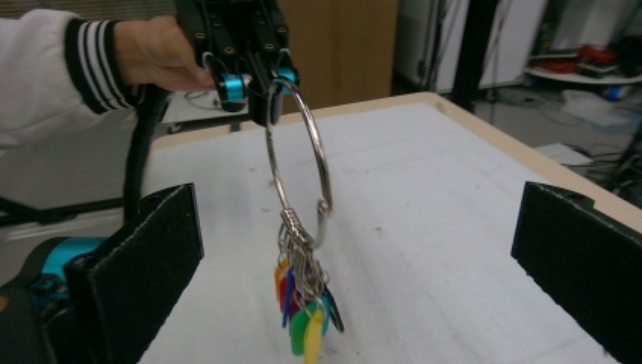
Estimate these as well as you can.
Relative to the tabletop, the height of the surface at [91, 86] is 164 millimeters.
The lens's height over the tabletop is 252 millimeters.
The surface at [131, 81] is 164 millimeters above the tabletop.
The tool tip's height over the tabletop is 183 millimeters.
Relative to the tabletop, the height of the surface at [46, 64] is 186 millimeters.
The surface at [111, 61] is 184 millimeters above the tabletop.
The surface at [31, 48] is 198 millimeters above the tabletop.
